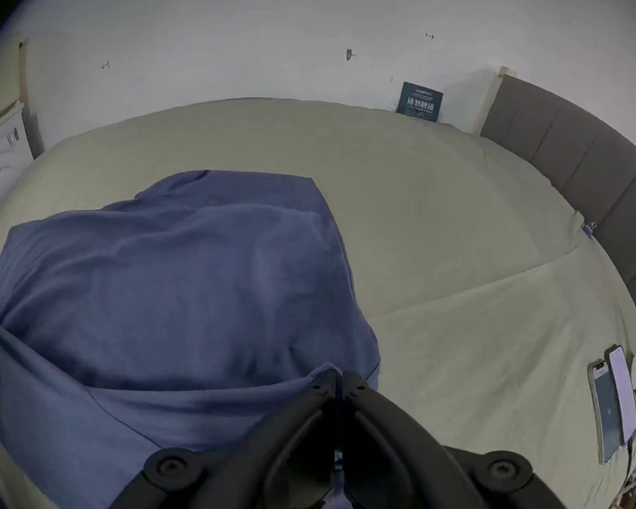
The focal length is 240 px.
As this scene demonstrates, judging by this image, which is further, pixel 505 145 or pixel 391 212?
pixel 505 145

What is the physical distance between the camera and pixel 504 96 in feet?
1.843

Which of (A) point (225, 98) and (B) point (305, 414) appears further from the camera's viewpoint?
(A) point (225, 98)

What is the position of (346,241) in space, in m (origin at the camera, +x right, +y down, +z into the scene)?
(0.027, -0.013, 0.223)

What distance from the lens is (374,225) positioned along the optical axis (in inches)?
9.54

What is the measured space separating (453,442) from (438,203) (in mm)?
279

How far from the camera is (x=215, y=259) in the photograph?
17.1cm

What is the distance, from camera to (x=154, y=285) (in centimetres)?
15.3

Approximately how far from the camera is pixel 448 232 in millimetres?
248

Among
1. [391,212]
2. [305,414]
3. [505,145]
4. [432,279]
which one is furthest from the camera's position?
[505,145]

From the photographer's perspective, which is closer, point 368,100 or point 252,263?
point 252,263

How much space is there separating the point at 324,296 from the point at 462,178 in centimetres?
36.2

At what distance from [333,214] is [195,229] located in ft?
0.451

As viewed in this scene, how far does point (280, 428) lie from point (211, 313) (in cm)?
10.6

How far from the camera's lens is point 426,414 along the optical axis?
0.407ft

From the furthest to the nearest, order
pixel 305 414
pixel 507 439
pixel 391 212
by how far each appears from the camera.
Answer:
pixel 391 212
pixel 507 439
pixel 305 414

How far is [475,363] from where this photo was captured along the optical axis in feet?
0.484

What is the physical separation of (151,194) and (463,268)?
342 mm

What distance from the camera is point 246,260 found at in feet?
0.566

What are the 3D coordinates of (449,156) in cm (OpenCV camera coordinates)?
(27.9, -22.1, 43.3)

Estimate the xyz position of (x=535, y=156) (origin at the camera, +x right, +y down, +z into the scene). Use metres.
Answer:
(0.646, -0.317, 0.466)

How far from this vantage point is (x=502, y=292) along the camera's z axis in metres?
0.194

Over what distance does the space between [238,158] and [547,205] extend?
1.989 feet
